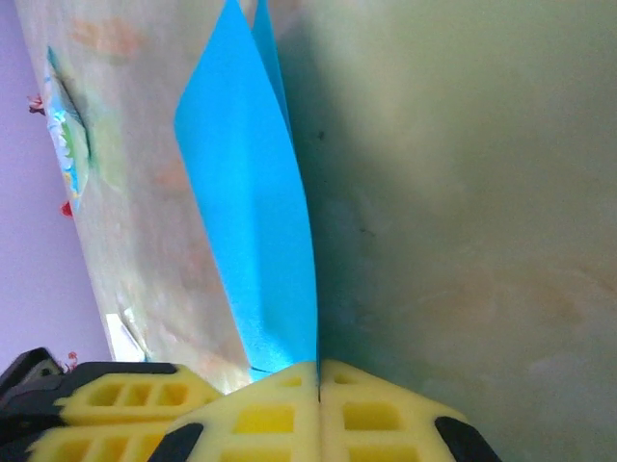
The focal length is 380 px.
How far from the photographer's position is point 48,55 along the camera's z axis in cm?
39.6

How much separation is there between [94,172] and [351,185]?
1.121 feet

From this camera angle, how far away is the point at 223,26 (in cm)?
10.1

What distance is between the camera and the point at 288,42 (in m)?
0.103

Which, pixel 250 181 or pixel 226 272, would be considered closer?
pixel 250 181

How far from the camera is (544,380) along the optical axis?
70 millimetres

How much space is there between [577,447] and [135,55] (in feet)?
0.770

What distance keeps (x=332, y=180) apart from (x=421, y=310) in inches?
1.60

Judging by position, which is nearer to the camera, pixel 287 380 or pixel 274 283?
pixel 287 380

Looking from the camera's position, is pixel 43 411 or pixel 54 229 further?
pixel 54 229

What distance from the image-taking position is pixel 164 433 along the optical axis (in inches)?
4.69

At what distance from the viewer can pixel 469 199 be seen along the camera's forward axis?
0.240ft

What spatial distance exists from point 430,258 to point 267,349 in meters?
0.079

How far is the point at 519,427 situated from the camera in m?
0.076

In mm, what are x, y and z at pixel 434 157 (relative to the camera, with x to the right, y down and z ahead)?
(25, -15, 77)

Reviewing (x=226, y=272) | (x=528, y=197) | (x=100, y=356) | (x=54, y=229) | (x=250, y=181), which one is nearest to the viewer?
(x=528, y=197)

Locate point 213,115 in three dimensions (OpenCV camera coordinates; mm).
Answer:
(-31, -37, 119)

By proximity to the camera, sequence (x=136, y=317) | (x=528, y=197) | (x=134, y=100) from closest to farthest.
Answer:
1. (x=528, y=197)
2. (x=134, y=100)
3. (x=136, y=317)

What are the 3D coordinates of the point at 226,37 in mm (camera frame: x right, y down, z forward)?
(-23, -53, 102)

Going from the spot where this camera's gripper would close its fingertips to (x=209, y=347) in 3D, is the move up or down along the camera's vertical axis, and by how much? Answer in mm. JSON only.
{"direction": "down", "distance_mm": 30}

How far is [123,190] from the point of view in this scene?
0.925 ft

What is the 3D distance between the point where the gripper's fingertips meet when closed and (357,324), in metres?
0.021

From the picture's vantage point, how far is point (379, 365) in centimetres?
10.5

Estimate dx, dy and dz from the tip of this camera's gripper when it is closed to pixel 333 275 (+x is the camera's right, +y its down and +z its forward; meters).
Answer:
(0.005, -0.023, 0.018)

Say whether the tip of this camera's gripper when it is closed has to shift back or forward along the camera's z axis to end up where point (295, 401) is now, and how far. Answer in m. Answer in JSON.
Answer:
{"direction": "back", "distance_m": 0.022}

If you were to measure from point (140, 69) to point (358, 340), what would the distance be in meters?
0.180
